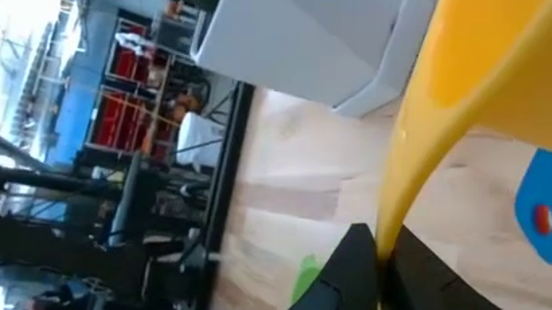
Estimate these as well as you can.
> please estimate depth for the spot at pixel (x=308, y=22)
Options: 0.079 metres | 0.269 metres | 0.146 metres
0.269 metres
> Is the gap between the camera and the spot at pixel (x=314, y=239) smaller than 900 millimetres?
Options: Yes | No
Yes
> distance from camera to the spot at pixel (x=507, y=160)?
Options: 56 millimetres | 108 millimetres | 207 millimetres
207 millimetres
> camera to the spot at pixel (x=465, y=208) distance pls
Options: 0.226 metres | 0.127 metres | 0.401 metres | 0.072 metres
0.226 metres
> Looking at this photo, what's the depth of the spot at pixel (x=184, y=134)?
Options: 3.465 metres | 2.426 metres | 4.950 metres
3.465 metres
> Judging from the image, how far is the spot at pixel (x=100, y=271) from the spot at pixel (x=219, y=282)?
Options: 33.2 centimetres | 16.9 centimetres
16.9 centimetres
